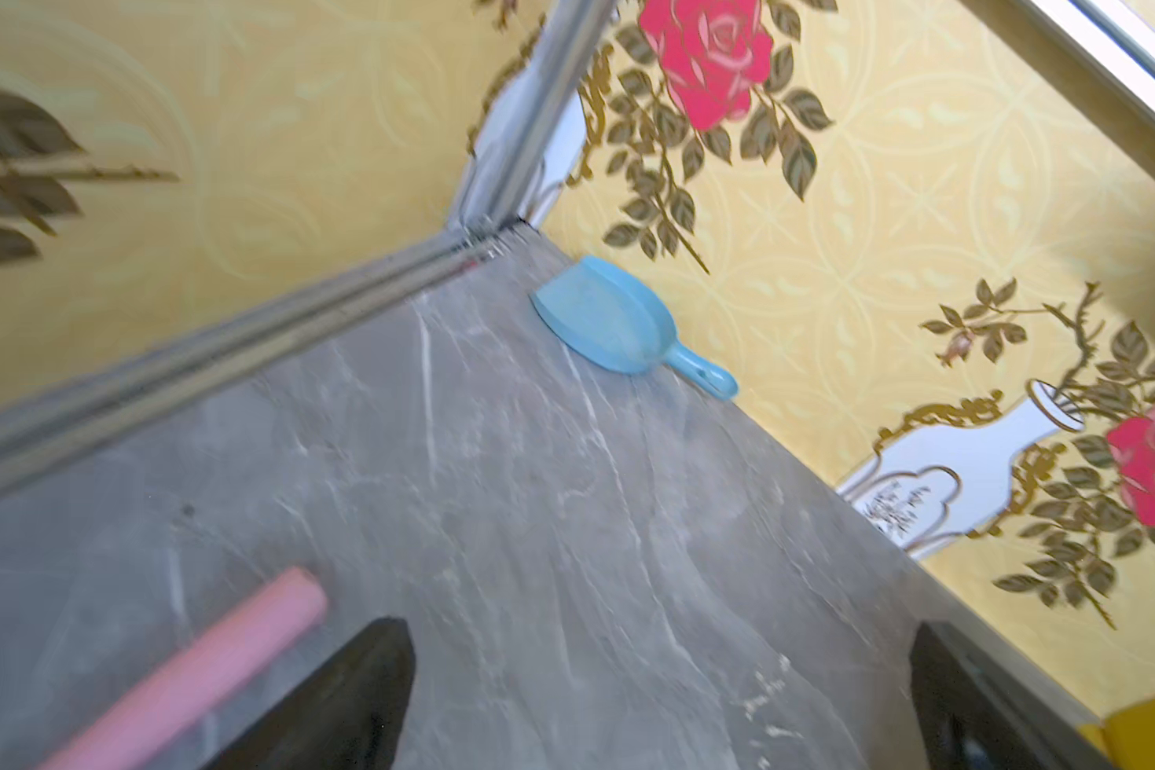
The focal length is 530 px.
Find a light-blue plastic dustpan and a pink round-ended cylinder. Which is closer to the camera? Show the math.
Light-blue plastic dustpan: pixel (603, 312), depth ≈ 50.0 cm
Pink round-ended cylinder: pixel (199, 678), depth ≈ 19.4 cm
Depths: 19.4 < 50.0
Closer to the camera: pink round-ended cylinder
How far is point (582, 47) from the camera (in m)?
0.472
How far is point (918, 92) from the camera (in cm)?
42.4
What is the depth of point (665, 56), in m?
0.471
